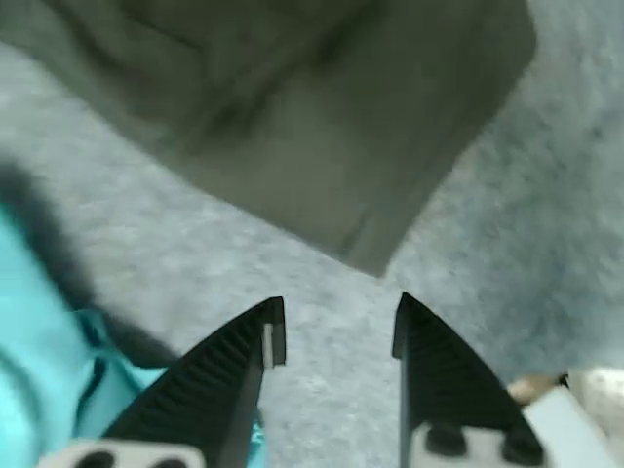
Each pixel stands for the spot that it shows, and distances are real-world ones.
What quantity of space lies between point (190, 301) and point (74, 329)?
1.58 inches

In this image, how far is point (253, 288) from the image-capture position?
171 millimetres

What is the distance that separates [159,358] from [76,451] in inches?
4.64

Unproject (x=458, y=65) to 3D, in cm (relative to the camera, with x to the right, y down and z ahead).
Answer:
(5.0, -5.2, 14.3)

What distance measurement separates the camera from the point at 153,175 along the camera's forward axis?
0.151 metres

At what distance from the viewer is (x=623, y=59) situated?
15.5 centimetres

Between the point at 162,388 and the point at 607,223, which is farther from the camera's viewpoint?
the point at 607,223

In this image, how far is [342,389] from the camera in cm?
19.2

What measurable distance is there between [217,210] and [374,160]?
2.28 inches

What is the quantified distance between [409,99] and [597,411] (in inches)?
5.76

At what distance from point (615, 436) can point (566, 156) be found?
0.113 meters

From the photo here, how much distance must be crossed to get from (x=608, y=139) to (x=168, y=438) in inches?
6.74

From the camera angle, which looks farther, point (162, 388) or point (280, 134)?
point (280, 134)

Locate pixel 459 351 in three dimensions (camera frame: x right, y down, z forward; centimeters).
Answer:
(3.7, 2.9, 10.5)

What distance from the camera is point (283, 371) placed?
0.188 meters

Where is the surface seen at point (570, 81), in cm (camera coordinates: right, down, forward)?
(9.3, -5.1, 15.6)

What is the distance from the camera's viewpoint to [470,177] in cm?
15.7

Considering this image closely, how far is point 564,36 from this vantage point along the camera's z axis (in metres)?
0.147

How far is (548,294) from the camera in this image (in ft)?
0.565

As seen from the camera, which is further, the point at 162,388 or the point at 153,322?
the point at 153,322

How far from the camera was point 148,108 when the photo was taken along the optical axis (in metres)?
0.140
